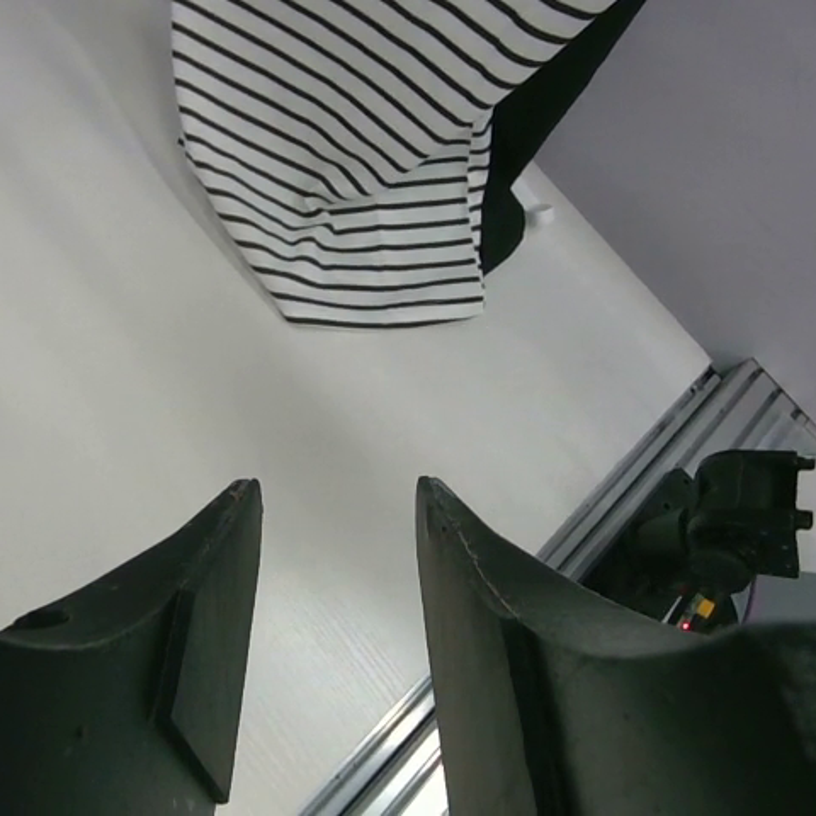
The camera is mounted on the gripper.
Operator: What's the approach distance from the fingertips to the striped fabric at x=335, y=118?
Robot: Around 16.5 inches forward.
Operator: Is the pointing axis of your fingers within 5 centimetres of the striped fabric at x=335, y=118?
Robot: No.
